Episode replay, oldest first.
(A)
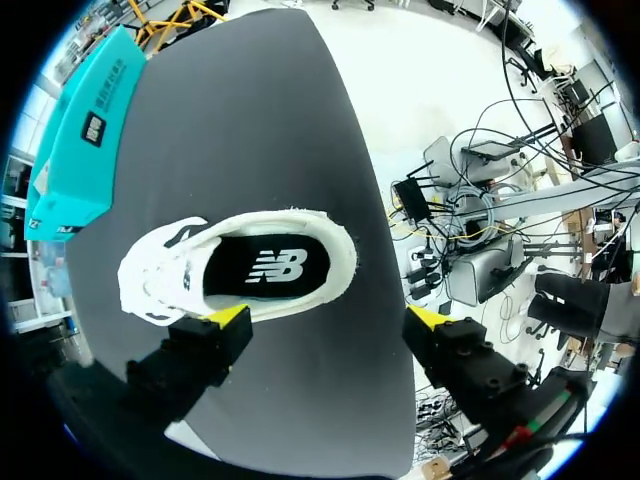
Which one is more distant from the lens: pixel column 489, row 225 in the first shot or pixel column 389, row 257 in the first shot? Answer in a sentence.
Of pixel column 489, row 225 in the first shot and pixel column 389, row 257 in the first shot, the camera is farther from pixel column 489, row 225 in the first shot.
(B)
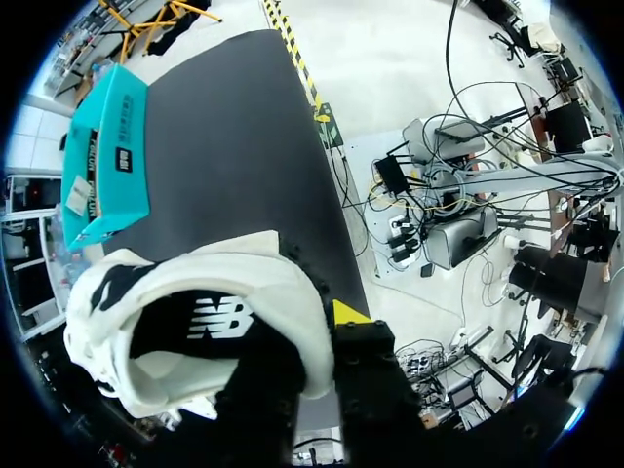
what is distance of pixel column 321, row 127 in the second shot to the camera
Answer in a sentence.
The picture puts pixel column 321, row 127 in the second shot at a depth of 109.8 centimeters.
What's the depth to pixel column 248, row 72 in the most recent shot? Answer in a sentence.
The camera is separated from pixel column 248, row 72 in the most recent shot by 34.3 centimeters.
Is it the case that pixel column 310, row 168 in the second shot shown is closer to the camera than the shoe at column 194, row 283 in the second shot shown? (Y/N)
N.
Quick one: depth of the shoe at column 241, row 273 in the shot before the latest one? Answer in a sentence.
The depth at the shoe at column 241, row 273 in the shot before the latest one is 17.7 centimeters.
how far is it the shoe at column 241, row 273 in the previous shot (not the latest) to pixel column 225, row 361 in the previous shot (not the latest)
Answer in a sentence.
The real-world distance between the shoe at column 241, row 273 in the previous shot (not the latest) and pixel column 225, row 361 in the previous shot (not the latest) is approximately 11.6 centimeters.
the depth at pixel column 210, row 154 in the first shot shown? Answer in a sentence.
The z-distance from the camera to pixel column 210, row 154 in the first shot shown is 23.0 centimeters.
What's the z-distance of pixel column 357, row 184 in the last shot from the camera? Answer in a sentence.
The estimated depth of pixel column 357, row 184 in the last shot from the camera is 103.7 centimeters.
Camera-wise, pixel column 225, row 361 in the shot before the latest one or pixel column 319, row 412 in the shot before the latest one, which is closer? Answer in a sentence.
Of pixel column 225, row 361 in the shot before the latest one and pixel column 319, row 412 in the shot before the latest one, the camera is closer to pixel column 225, row 361 in the shot before the latest one.
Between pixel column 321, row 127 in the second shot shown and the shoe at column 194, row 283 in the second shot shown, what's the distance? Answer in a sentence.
The Euclidean distance from pixel column 321, row 127 in the second shot shown to the shoe at column 194, row 283 in the second shot shown measures 119.6 centimeters.
